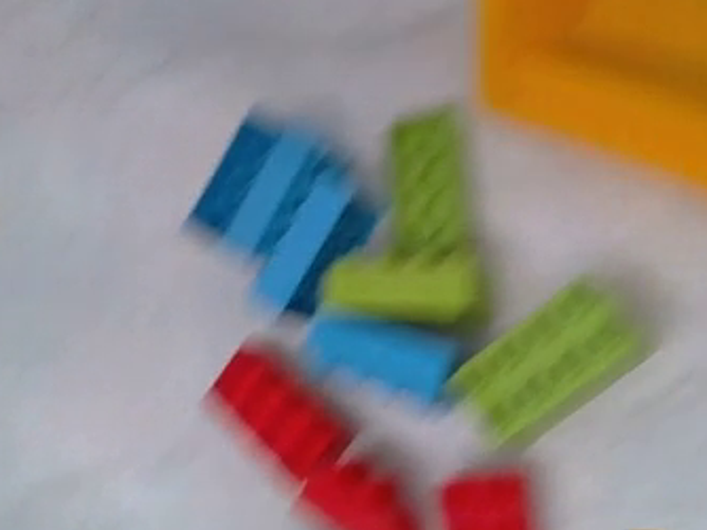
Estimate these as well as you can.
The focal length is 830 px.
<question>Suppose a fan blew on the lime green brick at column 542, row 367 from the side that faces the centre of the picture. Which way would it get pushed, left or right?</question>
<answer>Right.</answer>
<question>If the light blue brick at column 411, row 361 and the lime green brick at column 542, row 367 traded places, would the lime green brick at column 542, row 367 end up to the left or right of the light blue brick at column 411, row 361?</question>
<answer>Left.</answer>
